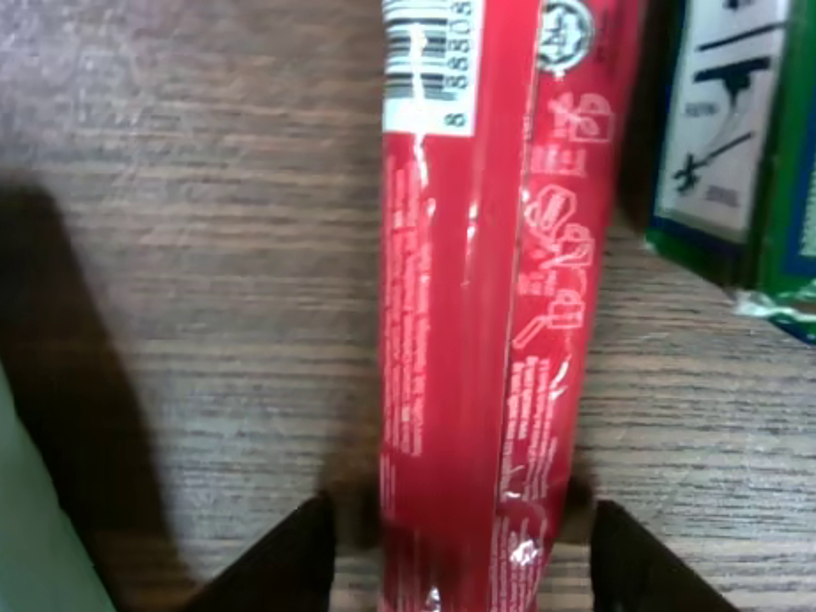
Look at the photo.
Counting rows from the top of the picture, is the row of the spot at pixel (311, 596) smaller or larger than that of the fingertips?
larger

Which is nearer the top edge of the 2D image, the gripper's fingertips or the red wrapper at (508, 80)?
the red wrapper at (508, 80)

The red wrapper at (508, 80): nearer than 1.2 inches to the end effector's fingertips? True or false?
false

